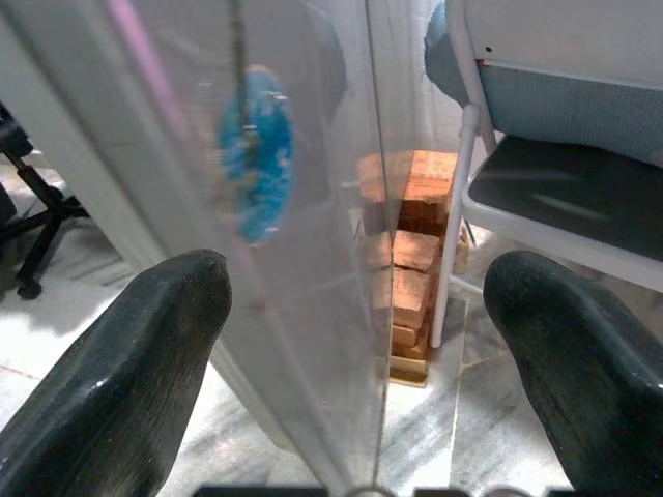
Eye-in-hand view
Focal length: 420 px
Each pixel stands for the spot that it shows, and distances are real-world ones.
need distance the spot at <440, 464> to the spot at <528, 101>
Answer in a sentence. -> I get 0.622 m.
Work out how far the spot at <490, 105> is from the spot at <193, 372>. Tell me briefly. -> 0.637 m or so.
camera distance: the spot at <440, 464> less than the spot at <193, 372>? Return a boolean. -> False
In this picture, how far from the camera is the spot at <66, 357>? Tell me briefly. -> Estimated at 0.061 m.
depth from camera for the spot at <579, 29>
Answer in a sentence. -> I'd estimate 0.412 m.
